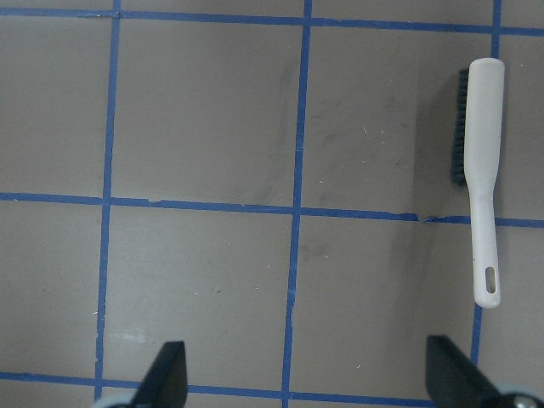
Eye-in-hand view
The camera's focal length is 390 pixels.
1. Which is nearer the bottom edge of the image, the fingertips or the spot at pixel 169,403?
the spot at pixel 169,403
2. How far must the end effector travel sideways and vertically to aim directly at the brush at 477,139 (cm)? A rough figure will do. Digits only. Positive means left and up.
(-21, 10)
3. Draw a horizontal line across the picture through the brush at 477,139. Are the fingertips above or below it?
below
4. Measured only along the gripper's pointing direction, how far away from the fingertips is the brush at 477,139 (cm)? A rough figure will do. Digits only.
29
